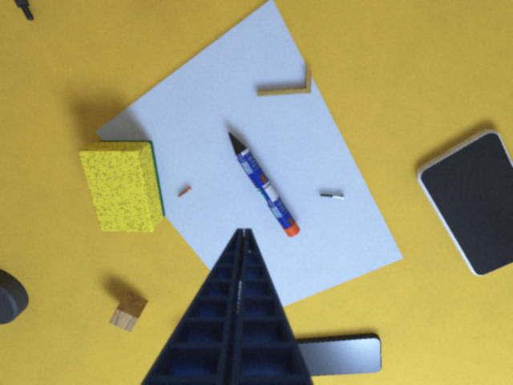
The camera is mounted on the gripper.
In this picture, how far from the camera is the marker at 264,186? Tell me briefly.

Roughly 276 millimeters from the viewpoint.

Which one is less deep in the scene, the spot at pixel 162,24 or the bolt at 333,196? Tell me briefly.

Going with the spot at pixel 162,24.

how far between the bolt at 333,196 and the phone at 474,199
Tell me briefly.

Roughly 140 millimeters.

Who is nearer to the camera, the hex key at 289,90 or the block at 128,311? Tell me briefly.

The nearer one is the hex key.

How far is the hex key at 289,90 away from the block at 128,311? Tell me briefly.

roughly 325 millimeters

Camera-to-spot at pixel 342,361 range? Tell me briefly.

It's 384 millimeters away.

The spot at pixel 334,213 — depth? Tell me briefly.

300 millimeters.

